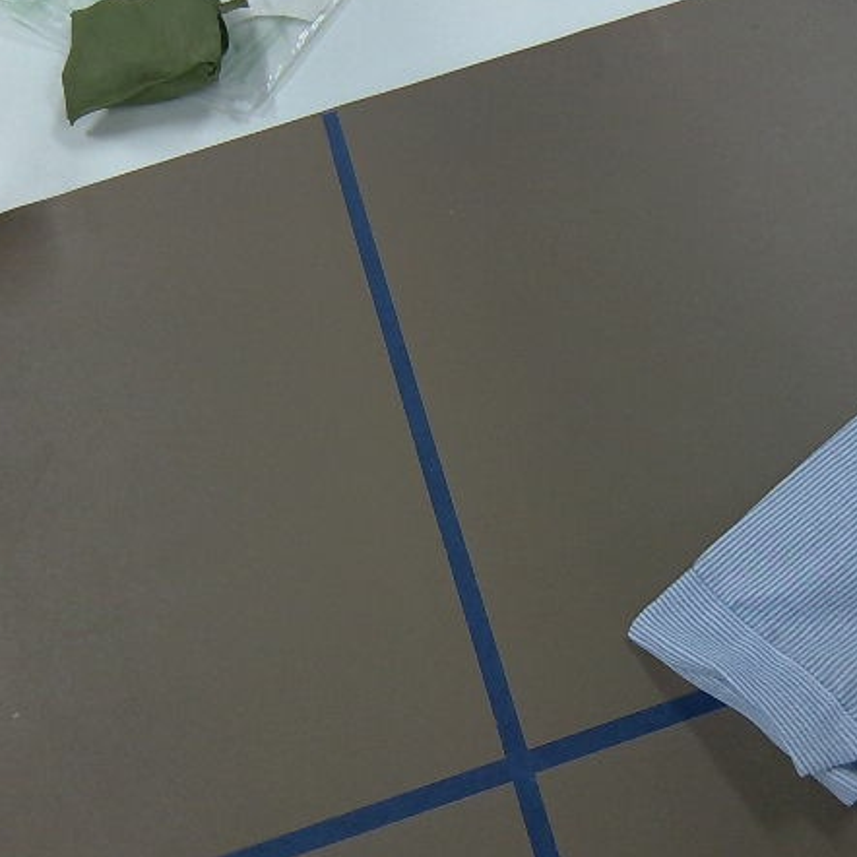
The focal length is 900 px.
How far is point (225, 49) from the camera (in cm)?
69.4
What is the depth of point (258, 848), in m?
0.389
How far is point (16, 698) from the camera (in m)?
0.425
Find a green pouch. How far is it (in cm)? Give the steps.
Position in the image: (144, 41)
Edge pixels: (62, 72), (224, 18)
Size in the image = √((224 - 62)² + (72 - 18)²) = 171 px
Physical size ≈ 13.1 cm
Depth = focal length × physical size / size in the image = 900 × 13.1 / 171 = 68.9 cm
